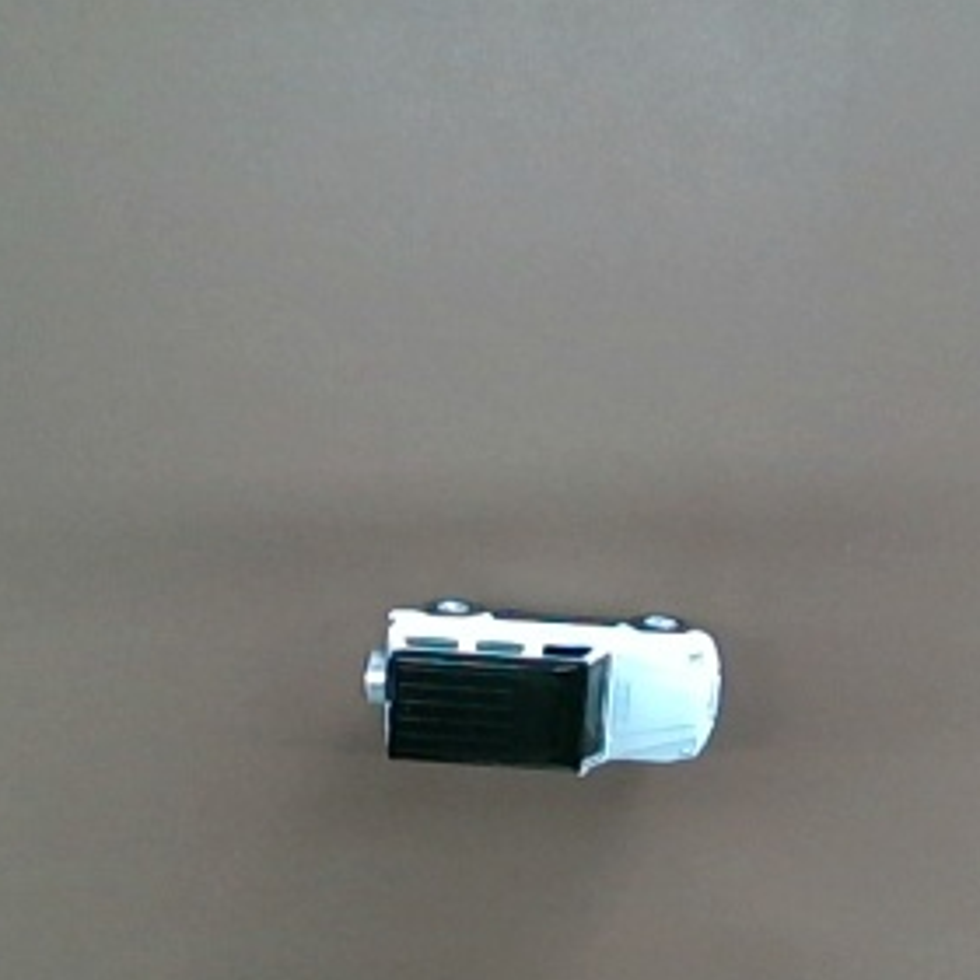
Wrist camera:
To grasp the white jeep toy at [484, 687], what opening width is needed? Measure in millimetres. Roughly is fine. 54 mm wide.
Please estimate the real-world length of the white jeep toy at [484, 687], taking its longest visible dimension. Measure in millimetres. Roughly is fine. I'd say 129 mm.
